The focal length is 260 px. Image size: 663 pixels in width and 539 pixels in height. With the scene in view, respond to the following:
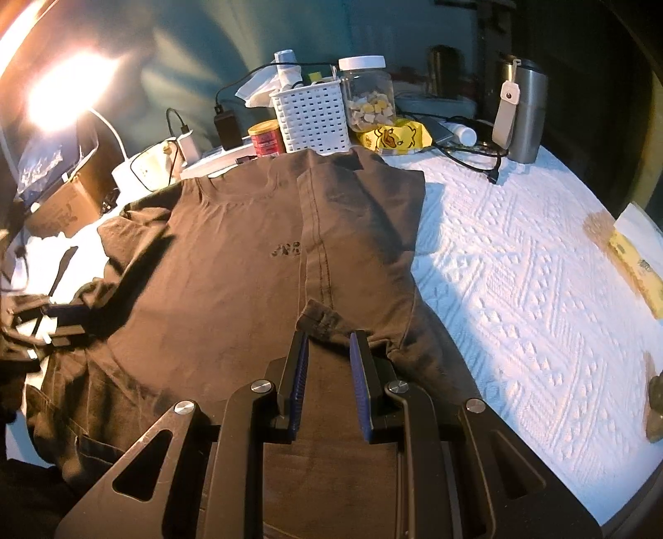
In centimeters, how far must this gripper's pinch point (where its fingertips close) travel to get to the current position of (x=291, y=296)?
7.0

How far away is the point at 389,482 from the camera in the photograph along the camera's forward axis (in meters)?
0.097

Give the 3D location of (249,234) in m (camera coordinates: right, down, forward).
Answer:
(-0.081, -0.036, 0.252)

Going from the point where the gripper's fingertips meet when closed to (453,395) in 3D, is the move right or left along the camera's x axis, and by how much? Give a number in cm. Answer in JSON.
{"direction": "right", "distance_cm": 6.4}

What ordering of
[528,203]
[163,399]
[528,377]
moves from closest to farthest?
[528,377] → [163,399] → [528,203]

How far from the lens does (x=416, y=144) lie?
1.013 feet

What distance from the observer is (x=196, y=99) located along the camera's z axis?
0.340m

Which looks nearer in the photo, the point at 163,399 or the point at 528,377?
the point at 528,377

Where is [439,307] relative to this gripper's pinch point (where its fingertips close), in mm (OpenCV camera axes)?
(76, -10, 37)

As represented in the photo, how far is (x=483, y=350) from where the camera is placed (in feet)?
0.453

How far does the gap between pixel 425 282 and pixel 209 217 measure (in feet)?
0.849

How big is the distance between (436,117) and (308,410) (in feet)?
1.540

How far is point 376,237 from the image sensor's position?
0.189 metres

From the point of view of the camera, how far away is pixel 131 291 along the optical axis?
22.7 cm

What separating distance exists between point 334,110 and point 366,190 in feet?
0.512

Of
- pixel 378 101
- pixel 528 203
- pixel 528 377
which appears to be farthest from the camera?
pixel 378 101

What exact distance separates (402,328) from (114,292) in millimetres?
289

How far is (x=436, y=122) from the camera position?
34.3 centimetres

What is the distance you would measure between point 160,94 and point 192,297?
42.3cm

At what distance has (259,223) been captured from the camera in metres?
0.262

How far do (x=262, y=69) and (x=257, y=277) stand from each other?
1.111 ft

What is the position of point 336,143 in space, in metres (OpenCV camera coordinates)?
(0.011, -0.183, 0.340)

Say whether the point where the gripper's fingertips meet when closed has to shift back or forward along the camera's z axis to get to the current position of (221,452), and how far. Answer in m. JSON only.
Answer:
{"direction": "back", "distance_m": 0.082}

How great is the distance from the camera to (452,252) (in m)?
0.195

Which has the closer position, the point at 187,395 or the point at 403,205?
the point at 187,395

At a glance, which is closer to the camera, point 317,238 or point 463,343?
point 463,343

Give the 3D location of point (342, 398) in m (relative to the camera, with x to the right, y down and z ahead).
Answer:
(0.008, 0.075, 0.135)
